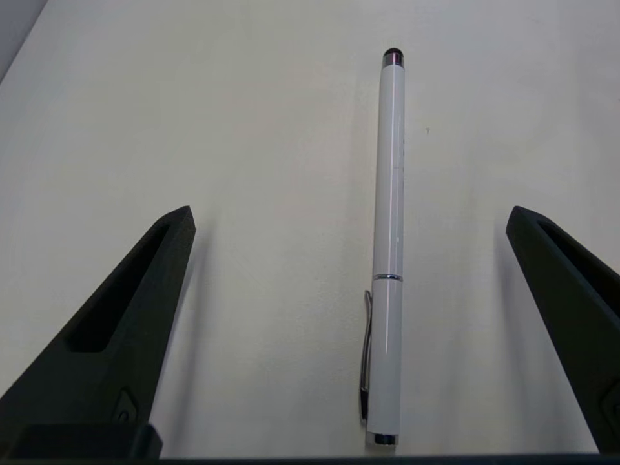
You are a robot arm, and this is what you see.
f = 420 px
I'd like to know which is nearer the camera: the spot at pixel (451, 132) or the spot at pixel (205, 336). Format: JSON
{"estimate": "spot at pixel (205, 336)"}

